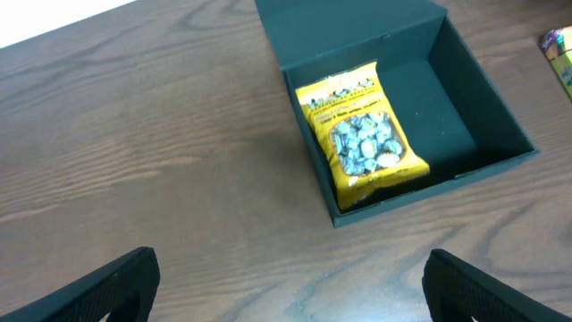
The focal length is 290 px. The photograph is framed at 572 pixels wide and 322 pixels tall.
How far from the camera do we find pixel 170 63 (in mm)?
468

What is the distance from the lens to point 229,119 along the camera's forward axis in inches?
16.49

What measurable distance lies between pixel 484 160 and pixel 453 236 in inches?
3.99

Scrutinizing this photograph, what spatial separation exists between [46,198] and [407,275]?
1.662 feet

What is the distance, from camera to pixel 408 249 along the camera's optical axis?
0.330 m

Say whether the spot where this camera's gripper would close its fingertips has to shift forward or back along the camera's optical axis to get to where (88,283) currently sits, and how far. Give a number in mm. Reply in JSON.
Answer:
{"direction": "back", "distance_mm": 28}

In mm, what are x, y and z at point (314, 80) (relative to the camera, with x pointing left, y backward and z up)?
(-32, -372, 104)

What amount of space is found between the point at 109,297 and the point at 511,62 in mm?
490

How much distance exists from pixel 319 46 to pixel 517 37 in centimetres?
28.0

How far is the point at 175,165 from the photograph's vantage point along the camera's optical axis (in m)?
0.408

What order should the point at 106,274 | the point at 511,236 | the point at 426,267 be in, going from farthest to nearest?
the point at 511,236 → the point at 426,267 → the point at 106,274

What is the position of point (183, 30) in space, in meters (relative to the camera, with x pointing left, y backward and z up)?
(0.177, -0.486, 0.220)

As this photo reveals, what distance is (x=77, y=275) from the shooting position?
380mm

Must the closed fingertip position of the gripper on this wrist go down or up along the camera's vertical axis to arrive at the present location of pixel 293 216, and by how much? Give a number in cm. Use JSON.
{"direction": "down", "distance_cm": 3.4}

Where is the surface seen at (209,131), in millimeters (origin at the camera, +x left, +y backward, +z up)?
(114, -418, 44)

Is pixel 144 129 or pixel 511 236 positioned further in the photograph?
pixel 144 129

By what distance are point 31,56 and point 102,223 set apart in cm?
36.7

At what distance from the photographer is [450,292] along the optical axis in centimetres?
8.0

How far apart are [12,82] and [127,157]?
29.5 cm

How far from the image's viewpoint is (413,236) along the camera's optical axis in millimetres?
333

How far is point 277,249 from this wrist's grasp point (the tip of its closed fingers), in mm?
267

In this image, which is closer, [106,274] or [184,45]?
[106,274]

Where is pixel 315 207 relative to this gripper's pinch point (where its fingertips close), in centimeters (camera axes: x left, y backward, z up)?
(-3.5, -26.6, -2.3)

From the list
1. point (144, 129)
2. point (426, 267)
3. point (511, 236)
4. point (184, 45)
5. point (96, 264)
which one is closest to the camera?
point (426, 267)

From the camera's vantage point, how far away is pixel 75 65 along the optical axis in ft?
1.637

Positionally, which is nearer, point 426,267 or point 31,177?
point 426,267

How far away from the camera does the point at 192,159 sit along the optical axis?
0.407 m
